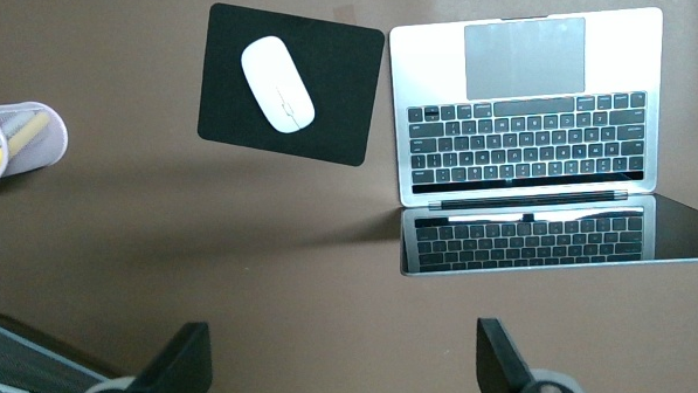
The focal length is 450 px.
how far is the hand from the laptop at the finger tips 0.420 m
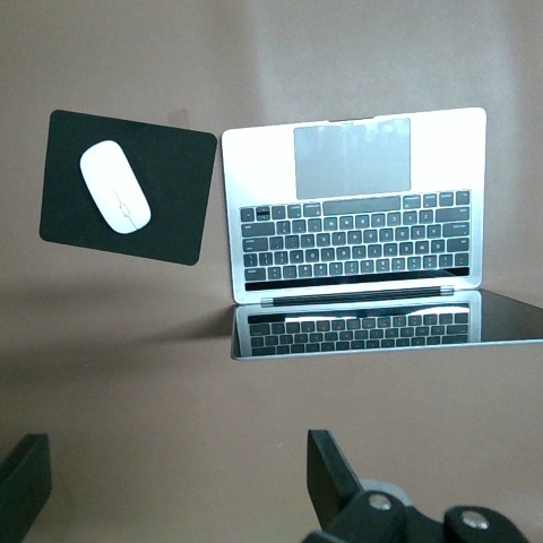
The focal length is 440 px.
how far is the hand from the laptop at the finger tips 0.428 m
